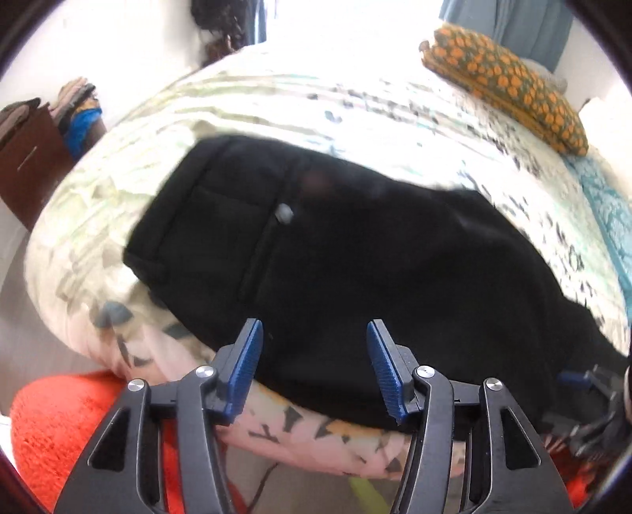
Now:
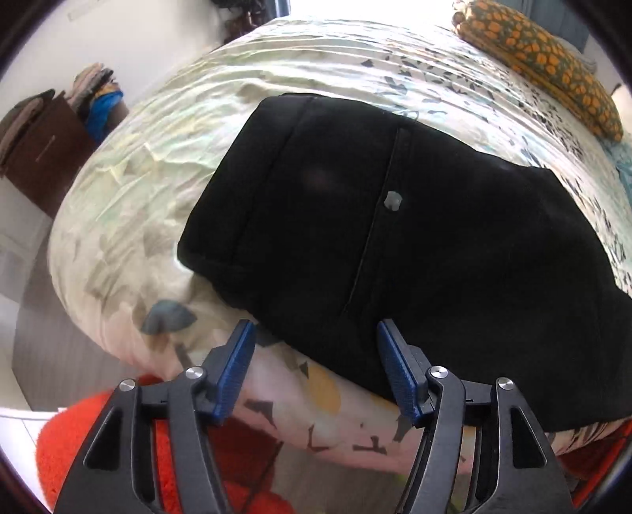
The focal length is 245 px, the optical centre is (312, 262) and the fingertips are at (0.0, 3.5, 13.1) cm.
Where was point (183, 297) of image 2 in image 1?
[125, 299]
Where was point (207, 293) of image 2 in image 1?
[142, 297]
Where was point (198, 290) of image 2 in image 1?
[136, 294]
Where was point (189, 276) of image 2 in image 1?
[131, 283]
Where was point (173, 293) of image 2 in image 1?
[118, 296]
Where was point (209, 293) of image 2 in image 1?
[143, 297]
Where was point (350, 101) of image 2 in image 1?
[270, 138]
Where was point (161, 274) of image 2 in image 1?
[111, 282]
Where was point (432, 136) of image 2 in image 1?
[331, 163]
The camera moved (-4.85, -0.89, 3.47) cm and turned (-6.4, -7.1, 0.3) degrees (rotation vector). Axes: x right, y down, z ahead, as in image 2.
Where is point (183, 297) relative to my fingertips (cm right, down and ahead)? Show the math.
Match in image 1: (125, 299)
Lens distortion: too large to triangulate
Estimated depth ≈ 13.7 cm
Right of the camera ≈ -8.1 cm
Down from the camera ≈ 2.2 cm
Offset = (right, down, depth) - fingertips = (-8.1, 2.2, 13.7) - (0.0, 3.5, 13.1) = (-8.1, -1.3, 0.6) cm
Between the fingers? no
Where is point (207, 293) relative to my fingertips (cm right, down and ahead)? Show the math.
Match in image 1: (142, 297)
Lens distortion: too large to triangulate
Estimated depth ≈ 13.9 cm
Right of the camera ≈ -6.5 cm
Down from the camera ≈ 1.9 cm
Offset = (right, down, depth) - fingertips = (-6.5, 1.9, 13.9) - (0.0, 3.5, 13.1) = (-6.5, -1.6, 0.8) cm
Between the fingers? no
